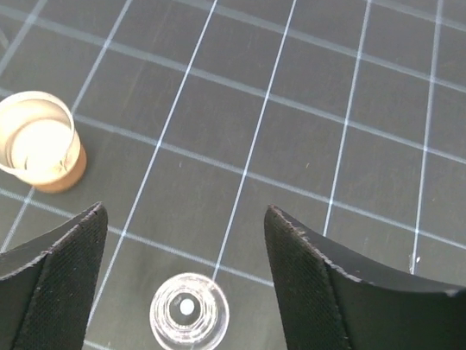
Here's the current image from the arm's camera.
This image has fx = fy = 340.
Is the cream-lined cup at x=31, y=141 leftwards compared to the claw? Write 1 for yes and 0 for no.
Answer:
1
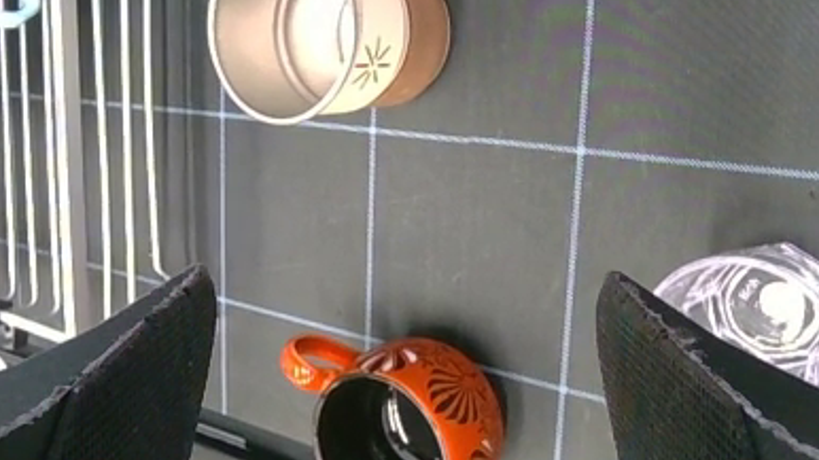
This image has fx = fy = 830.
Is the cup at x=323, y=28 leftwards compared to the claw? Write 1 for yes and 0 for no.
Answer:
1
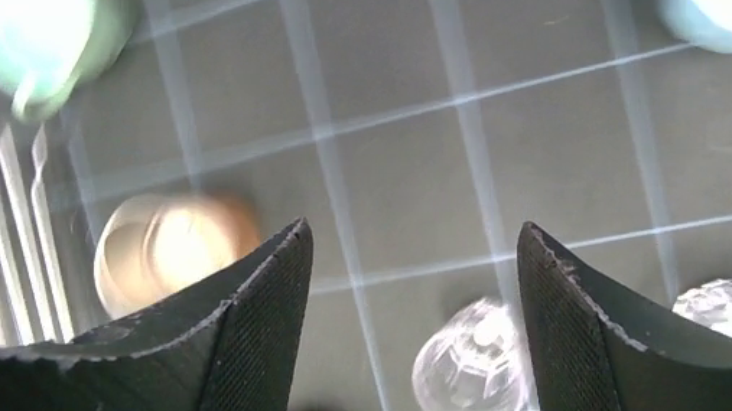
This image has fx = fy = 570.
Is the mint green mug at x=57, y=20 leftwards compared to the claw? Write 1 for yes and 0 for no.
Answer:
1
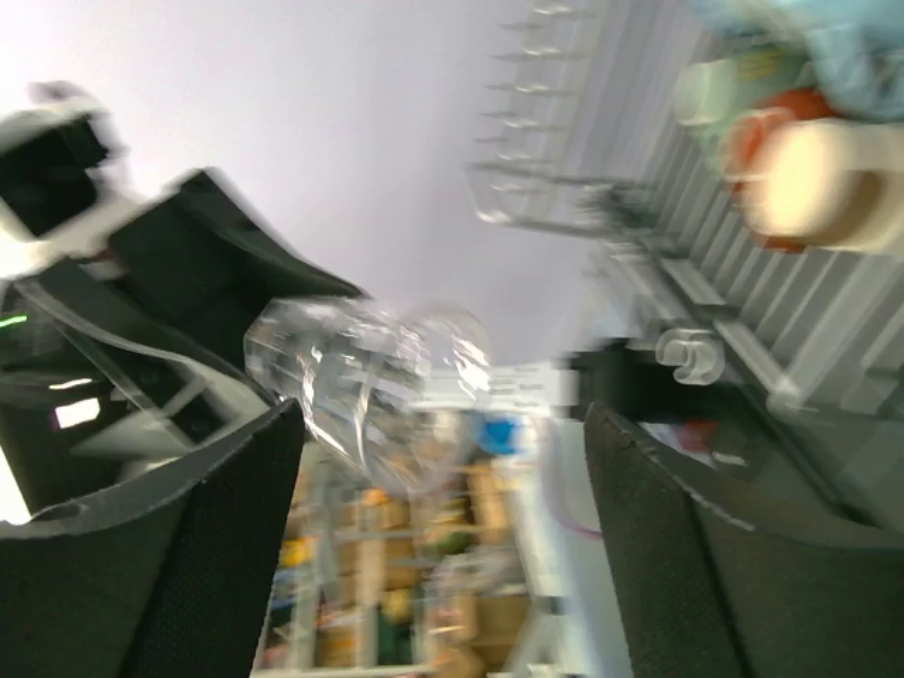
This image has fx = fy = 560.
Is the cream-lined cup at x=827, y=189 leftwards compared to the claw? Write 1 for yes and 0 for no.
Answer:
0
